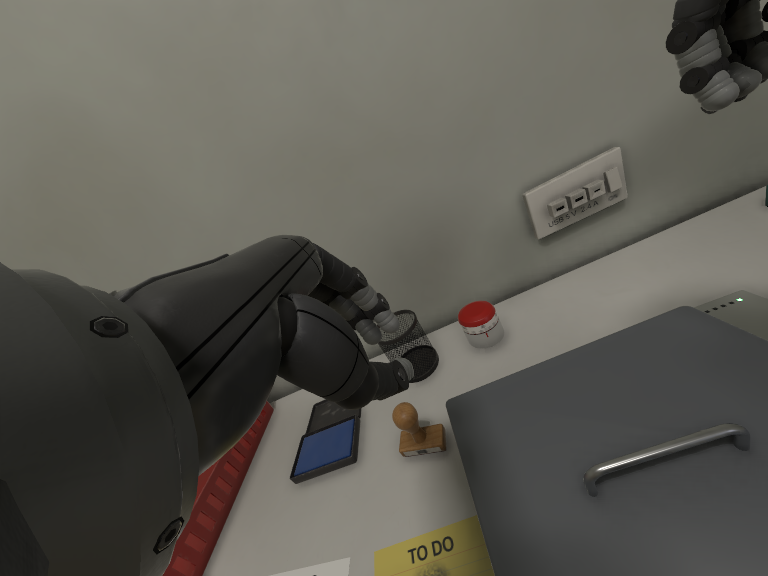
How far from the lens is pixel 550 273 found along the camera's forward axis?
0.518 meters

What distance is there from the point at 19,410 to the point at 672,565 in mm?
258

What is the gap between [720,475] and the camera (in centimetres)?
16.0

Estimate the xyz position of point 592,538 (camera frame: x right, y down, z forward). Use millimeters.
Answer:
(126, 152, 164)

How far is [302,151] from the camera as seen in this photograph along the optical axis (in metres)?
0.426

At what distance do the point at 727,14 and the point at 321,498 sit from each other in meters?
0.551

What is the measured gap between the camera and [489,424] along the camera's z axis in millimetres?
252

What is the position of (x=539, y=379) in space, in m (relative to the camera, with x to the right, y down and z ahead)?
(0.152, 0.089, 0.264)

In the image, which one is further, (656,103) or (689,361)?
(656,103)

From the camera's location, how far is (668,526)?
0.505ft

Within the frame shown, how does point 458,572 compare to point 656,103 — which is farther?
point 656,103

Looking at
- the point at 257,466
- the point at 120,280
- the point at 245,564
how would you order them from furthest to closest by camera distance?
1. the point at 120,280
2. the point at 257,466
3. the point at 245,564

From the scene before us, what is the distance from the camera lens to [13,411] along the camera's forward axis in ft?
0.082

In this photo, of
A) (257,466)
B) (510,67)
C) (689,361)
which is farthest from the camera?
(257,466)

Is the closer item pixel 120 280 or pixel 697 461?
pixel 697 461

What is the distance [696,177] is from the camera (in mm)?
448

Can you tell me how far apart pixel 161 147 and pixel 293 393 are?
1.708 ft

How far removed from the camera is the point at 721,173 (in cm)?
44.5

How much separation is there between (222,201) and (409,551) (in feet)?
1.775

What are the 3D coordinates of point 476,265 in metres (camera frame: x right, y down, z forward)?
(0.174, -0.042, 0.510)

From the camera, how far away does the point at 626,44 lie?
374 mm

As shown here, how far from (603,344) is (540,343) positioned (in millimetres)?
145

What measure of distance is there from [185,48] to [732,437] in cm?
67.9
